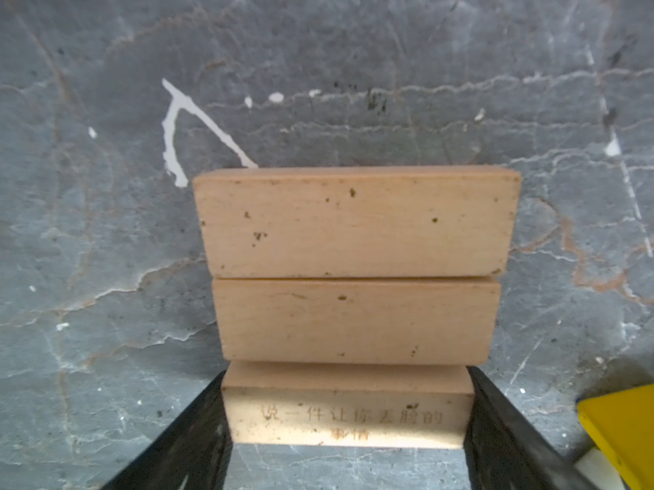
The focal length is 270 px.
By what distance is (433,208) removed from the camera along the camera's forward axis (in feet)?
0.202

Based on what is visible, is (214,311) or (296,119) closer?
(296,119)

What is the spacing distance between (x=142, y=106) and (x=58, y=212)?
0.042 metres

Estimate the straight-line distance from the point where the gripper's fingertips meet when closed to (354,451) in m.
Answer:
0.036

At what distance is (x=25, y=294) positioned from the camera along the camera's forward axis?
0.099m

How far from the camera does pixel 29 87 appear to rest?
0.075 m

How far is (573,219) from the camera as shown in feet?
0.240

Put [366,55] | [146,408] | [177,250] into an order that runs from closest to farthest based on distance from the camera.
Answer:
[366,55] → [177,250] → [146,408]

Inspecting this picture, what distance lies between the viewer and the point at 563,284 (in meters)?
0.081

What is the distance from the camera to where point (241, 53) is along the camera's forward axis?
6.7 cm

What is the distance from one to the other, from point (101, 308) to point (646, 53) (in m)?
0.169

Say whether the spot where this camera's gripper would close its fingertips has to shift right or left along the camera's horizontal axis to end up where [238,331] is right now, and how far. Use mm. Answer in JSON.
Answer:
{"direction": "left", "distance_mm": 31}

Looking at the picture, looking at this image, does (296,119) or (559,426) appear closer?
(296,119)

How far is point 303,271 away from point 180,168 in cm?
4.4

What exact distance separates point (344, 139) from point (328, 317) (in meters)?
0.045

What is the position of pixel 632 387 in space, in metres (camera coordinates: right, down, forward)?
(0.110, 0.048, 0.092)

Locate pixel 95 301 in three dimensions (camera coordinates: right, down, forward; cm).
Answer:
(-7.5, 1.7, 9.8)

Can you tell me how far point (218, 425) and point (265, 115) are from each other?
0.082 meters

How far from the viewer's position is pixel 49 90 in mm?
75

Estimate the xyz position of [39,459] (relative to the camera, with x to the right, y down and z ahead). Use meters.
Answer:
(-0.119, 0.083, 0.130)

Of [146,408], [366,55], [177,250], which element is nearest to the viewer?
[366,55]

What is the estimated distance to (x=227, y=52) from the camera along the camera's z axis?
6.8 centimetres

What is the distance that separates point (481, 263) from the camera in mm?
65

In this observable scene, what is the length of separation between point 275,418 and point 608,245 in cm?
11.1

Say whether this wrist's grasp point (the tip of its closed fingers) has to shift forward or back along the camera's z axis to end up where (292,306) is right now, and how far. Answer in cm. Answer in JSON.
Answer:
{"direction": "back", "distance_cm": 2.2}

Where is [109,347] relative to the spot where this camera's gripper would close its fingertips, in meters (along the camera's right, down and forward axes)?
(-0.083, -0.013, 0.008)

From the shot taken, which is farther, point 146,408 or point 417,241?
point 146,408
